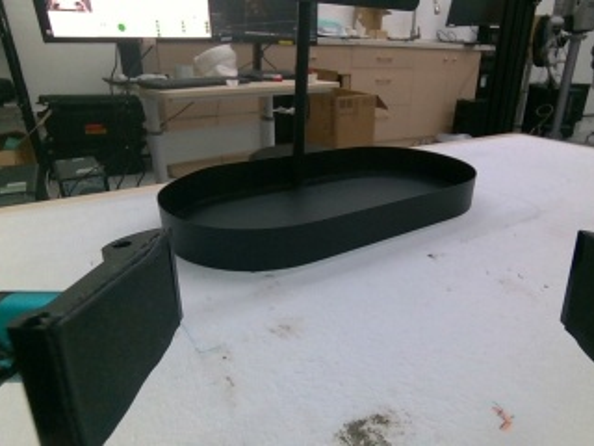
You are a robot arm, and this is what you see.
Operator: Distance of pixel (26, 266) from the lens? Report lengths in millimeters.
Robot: 283 mm
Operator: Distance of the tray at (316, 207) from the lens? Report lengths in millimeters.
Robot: 373 mm
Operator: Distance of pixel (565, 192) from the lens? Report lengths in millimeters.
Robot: 405 mm
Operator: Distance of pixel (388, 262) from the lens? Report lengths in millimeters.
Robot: 276 mm
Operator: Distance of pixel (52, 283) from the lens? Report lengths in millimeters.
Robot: 264 mm
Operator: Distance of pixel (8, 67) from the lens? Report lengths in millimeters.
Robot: 2593 mm
